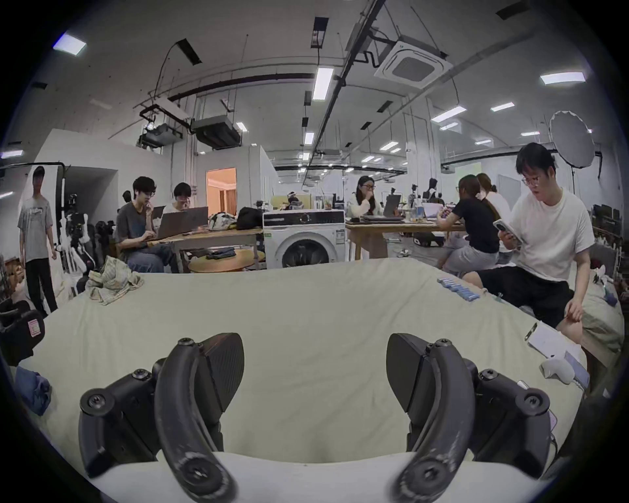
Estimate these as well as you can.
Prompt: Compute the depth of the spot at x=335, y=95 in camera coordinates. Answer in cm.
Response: 332.4 centimetres or so.

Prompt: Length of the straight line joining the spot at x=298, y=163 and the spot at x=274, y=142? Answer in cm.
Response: approx 141.7 centimetres

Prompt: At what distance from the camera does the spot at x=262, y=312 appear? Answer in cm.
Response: About 52.9 centimetres.

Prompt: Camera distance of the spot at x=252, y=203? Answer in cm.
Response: About 584.0 centimetres.

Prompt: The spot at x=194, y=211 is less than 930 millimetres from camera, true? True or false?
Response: false

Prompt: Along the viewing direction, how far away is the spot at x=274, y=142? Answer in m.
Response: 7.055 metres or so.

